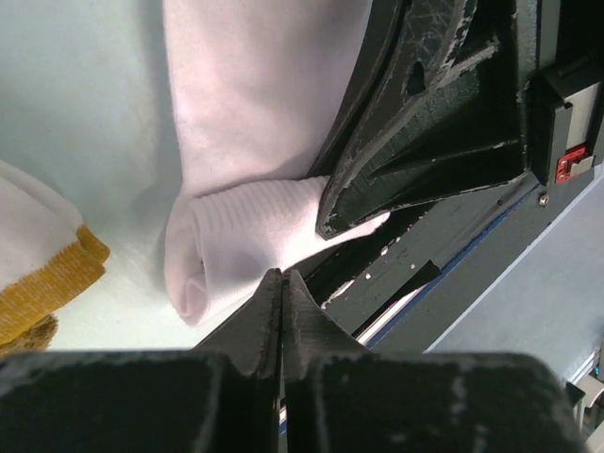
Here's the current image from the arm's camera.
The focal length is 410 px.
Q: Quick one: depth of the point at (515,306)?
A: The range from the camera to the point at (515,306) is 38.1 cm.
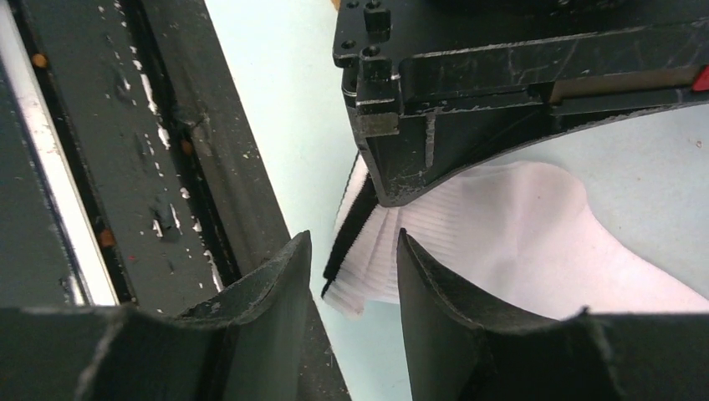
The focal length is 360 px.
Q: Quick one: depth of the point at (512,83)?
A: The range from the camera to the point at (512,83) is 7.8 cm.
